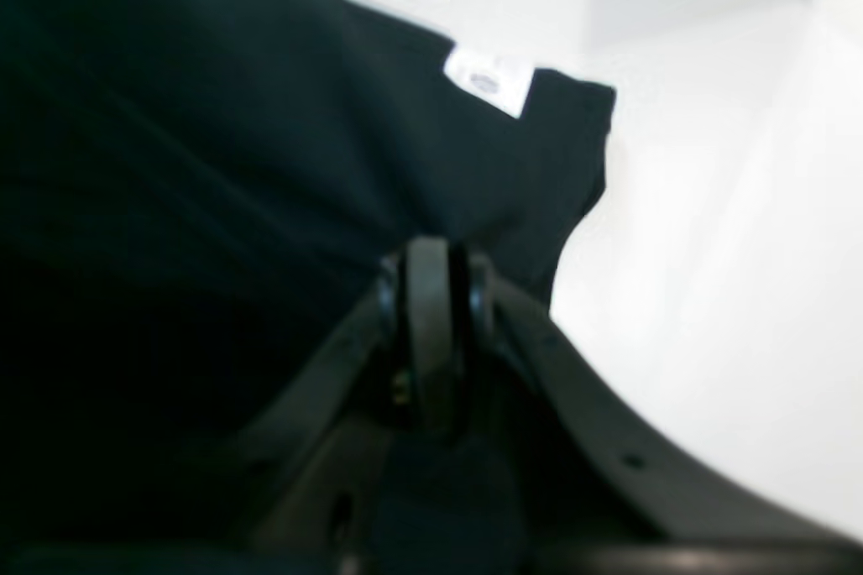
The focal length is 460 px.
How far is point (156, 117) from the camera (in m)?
0.16
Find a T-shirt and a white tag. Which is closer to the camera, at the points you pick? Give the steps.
T-shirt: pixel (186, 154), depth: about 15.9 cm
White tag: pixel (489, 76), depth: about 19.7 cm
Comparison: 15.9 < 19.7
Closer to the camera: T-shirt
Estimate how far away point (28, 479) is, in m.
0.15
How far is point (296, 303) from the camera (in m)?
0.17
